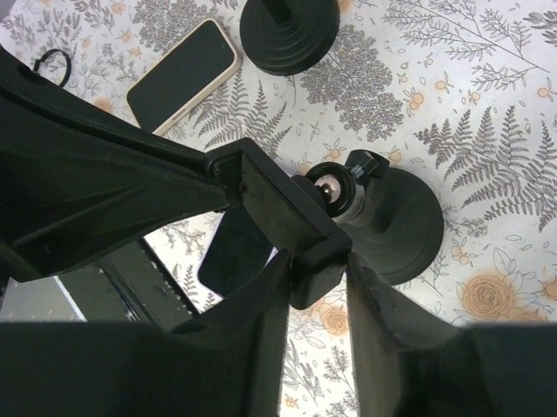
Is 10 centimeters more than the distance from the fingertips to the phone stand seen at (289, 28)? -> Nope.
